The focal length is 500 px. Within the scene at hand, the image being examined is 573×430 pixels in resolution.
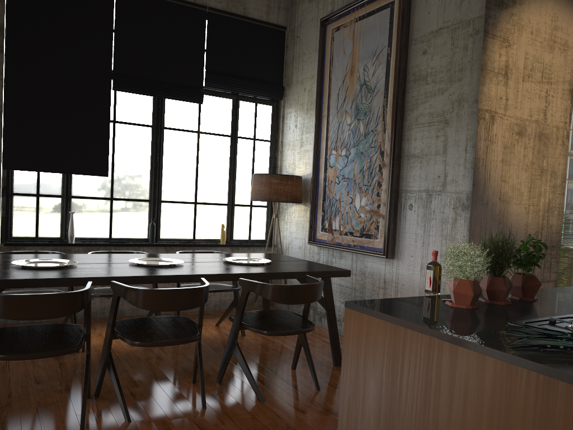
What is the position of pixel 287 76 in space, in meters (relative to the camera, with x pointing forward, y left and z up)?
(7.78, -0.01, 2.41)

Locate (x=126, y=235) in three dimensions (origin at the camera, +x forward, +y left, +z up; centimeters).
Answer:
(685, 221, -6)

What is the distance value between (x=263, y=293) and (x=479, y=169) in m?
2.39

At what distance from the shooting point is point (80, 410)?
3.78 metres

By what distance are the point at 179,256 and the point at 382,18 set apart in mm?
3608

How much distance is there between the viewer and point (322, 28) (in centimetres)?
675

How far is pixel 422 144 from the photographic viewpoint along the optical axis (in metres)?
5.27

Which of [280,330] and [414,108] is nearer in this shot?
[280,330]

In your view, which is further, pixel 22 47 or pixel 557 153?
pixel 22 47

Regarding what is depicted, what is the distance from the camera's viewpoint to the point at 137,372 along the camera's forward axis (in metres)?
4.66

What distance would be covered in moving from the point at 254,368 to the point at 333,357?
836 millimetres

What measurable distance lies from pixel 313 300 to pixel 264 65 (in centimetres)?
463

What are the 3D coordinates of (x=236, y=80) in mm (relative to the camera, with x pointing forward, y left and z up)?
(7360, 735, 2235)

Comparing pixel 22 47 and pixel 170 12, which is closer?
pixel 22 47

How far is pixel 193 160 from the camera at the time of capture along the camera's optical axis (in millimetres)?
7257

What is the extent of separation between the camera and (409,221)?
5.41 m

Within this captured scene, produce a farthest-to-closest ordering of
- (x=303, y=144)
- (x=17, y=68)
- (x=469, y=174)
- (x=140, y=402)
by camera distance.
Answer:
(x=303, y=144) → (x=17, y=68) → (x=469, y=174) → (x=140, y=402)

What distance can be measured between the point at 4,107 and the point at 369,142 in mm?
4389

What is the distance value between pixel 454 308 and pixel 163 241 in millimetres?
5632

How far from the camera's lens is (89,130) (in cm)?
643

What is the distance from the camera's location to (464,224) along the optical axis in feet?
15.7

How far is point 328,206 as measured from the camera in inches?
261

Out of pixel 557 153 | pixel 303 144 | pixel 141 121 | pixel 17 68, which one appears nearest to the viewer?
pixel 557 153
